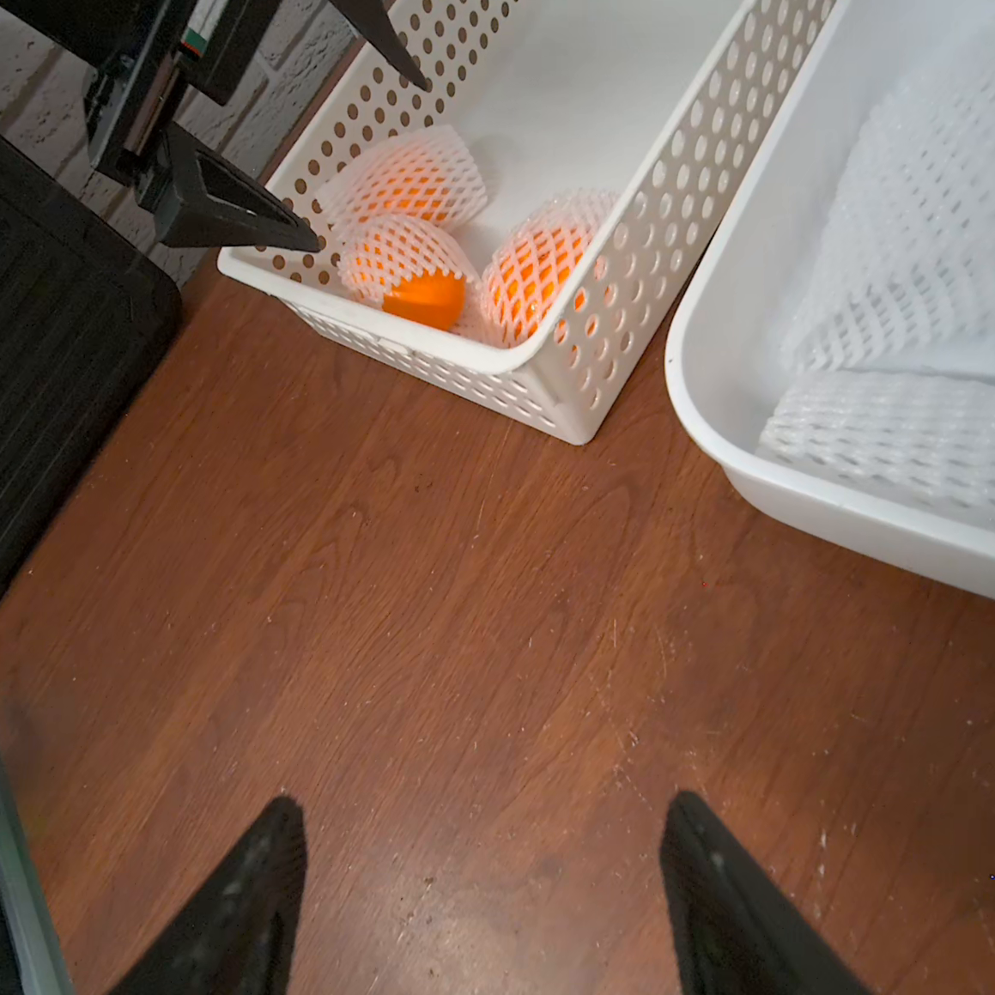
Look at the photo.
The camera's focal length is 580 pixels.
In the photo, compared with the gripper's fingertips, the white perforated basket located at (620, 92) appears higher.
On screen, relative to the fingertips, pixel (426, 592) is higher.
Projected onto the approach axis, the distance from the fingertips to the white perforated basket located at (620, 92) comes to 36 centimeters.
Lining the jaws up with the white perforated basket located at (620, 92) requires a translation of 8 centimeters right and 14 centimeters up.
